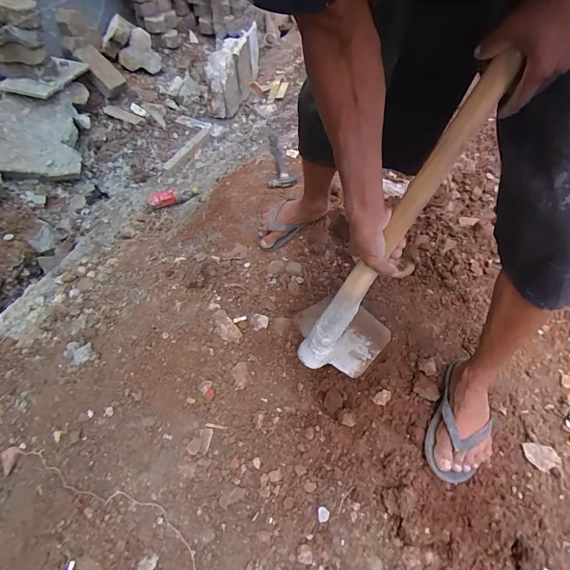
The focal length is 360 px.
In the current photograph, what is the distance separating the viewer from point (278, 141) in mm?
1197

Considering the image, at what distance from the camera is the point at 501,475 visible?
663 millimetres

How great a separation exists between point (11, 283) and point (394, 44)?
1323 mm

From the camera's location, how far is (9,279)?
47.44 inches

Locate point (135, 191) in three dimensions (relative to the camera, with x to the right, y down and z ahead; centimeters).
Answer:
(-57.9, -37.1, 140.2)

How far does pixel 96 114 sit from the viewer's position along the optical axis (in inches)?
59.54

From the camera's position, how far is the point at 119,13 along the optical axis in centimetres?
155.0

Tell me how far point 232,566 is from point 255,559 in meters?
0.04

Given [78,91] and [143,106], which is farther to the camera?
[143,106]

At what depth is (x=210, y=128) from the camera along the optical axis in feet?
5.16

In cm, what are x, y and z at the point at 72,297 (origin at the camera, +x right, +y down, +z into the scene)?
(-66.3, 3.5, 115.2)

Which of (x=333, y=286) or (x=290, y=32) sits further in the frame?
(x=290, y=32)

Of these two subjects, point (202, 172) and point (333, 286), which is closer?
point (333, 286)

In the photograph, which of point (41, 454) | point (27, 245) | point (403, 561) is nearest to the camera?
point (403, 561)

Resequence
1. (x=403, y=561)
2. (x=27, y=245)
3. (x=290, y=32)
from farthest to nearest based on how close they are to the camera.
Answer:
1. (x=290, y=32)
2. (x=27, y=245)
3. (x=403, y=561)

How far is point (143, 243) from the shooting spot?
1236mm

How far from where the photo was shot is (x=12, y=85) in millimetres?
1283

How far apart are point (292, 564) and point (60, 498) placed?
521mm

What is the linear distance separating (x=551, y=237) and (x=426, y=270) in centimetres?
47.3

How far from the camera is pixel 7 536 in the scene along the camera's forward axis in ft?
2.73

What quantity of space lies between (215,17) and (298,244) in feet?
4.66

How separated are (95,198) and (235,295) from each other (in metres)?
0.89

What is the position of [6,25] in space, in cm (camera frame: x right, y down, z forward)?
(-87.9, -82.5, 112.8)
